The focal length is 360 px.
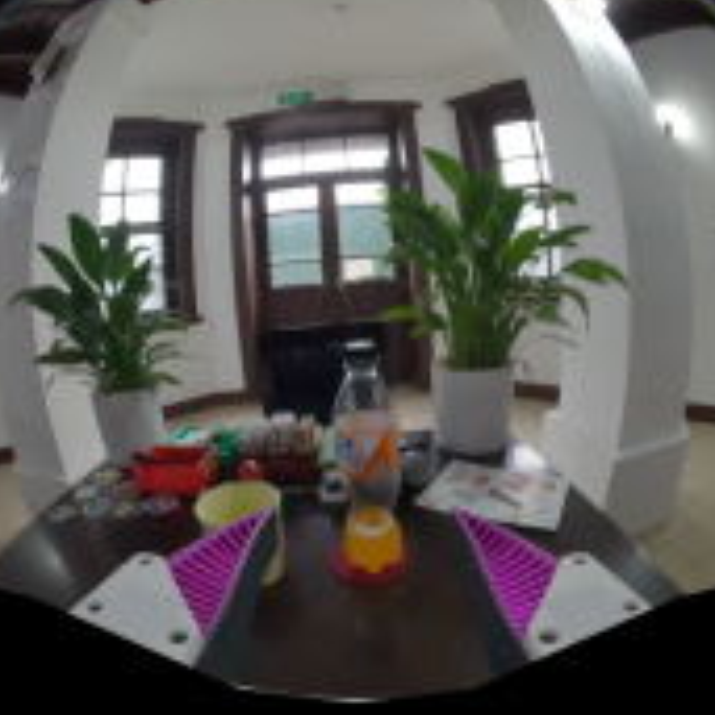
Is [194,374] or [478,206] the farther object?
[194,374]

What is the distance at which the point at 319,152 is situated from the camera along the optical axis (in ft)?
10.706

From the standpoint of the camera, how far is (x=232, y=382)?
332.0cm

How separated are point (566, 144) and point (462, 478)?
105.8cm

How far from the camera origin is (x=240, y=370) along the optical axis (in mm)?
3299

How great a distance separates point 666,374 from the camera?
2.732 ft

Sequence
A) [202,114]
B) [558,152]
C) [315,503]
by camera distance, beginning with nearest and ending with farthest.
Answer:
[315,503] → [558,152] → [202,114]

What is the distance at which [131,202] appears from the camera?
2.577 m

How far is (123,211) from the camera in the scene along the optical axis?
250.6 cm

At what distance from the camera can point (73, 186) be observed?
975 mm

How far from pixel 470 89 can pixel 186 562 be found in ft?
12.648

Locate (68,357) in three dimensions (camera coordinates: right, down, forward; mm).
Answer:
(-556, -6, 538)

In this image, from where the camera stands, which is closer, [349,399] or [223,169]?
[349,399]

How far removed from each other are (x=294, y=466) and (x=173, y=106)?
11.778 feet

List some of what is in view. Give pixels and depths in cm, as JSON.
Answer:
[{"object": "table", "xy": [436, 608], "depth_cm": 27.4}, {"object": "bottle", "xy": [370, 441], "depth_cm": 34.0}, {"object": "green cup", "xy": [227, 499], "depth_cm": 36.0}]

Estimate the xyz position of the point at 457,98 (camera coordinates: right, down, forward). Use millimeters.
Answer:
(947, -2477, 2714)

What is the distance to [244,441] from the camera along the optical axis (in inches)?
24.12

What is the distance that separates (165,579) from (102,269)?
0.688 m
